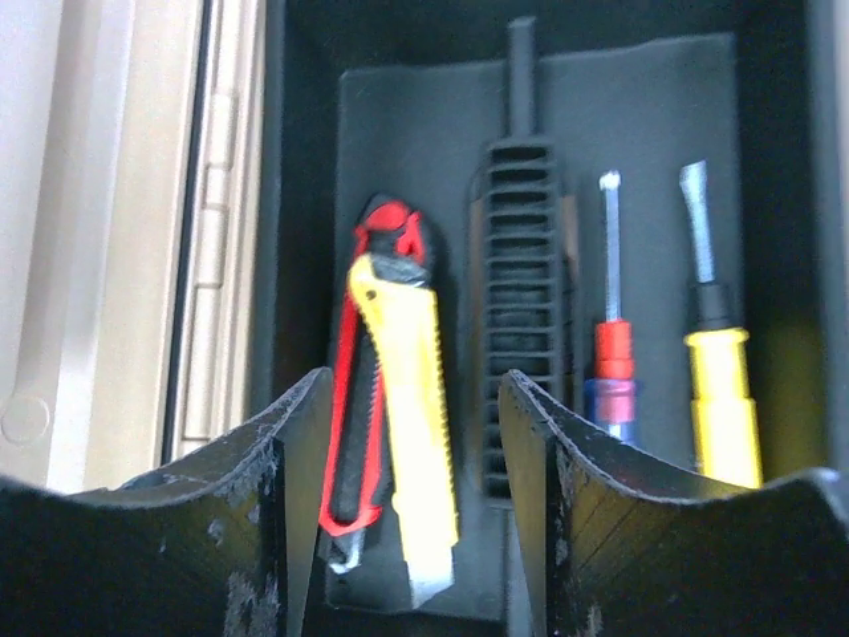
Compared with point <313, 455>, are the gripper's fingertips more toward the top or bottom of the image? top
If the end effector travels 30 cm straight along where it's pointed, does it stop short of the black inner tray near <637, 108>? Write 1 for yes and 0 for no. 0
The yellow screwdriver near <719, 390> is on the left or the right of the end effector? right
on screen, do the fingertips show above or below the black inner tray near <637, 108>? below
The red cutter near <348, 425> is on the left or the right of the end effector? left
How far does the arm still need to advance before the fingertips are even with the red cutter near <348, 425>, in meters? about 0.026 m
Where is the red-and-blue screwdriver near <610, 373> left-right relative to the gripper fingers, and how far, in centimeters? right: 7.4 cm
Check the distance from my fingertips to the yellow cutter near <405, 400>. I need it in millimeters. about 65 mm
